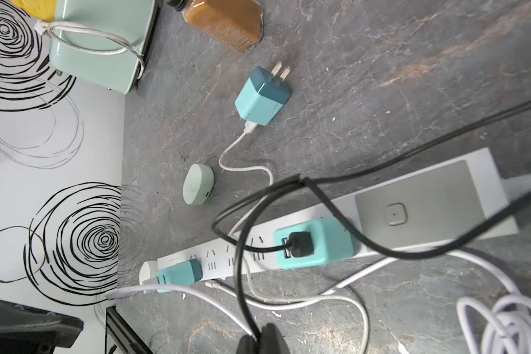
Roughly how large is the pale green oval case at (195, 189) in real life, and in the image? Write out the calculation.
True span ≈ 5.8 cm
Endpoints: (190, 205), (205, 165)
Span in the image = √((205 - 190)² + (205 - 165)²) = 43 px
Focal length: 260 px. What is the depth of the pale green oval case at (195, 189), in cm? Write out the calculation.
Depth = focal length × true span / span in the image = 260 × 5.8 / 43 = 35.1 cm
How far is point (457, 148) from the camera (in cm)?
17.0
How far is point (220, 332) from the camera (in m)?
0.326
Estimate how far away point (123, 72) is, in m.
0.655
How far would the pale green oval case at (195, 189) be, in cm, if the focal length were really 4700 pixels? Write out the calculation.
Depth = focal length × true span / span in the image = 4700 × 5.8 / 43 = 634.0 cm
